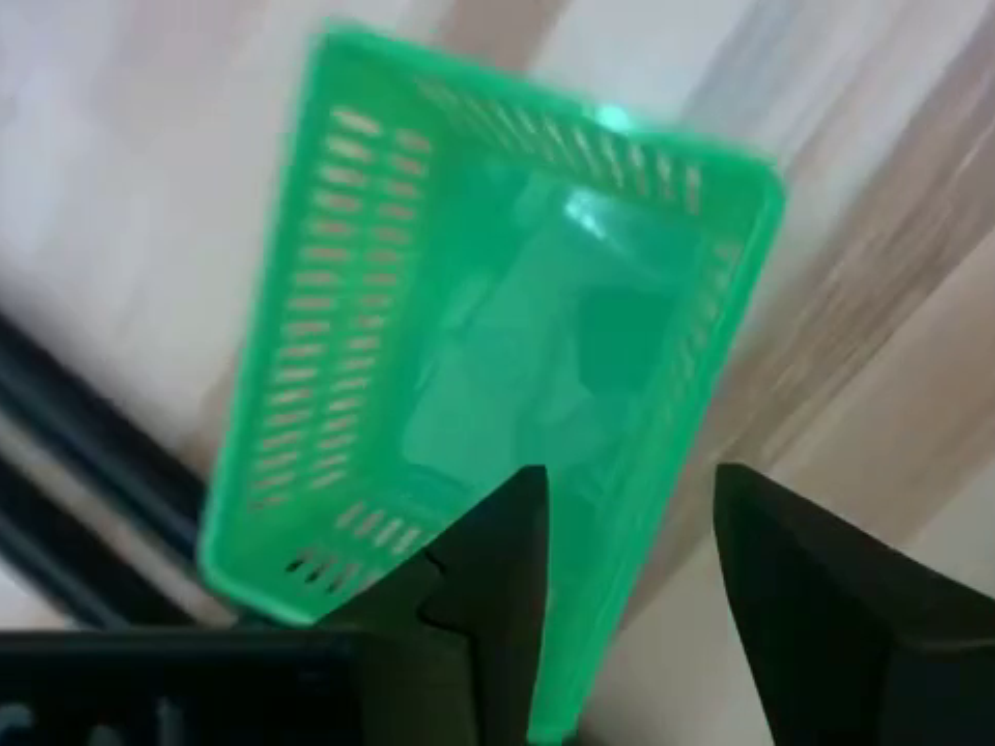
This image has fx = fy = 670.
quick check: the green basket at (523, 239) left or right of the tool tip Easy: left.
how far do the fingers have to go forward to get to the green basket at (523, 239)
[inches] The green basket at (523, 239): 4.6 inches.
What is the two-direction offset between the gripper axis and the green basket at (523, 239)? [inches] Shift 1.0 inches left and 1.0 inches up.
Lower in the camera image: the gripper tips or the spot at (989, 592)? In the camera image, the spot at (989, 592) appears lower than the gripper tips.
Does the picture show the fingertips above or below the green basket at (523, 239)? In the picture, the fingertips are below the green basket at (523, 239).
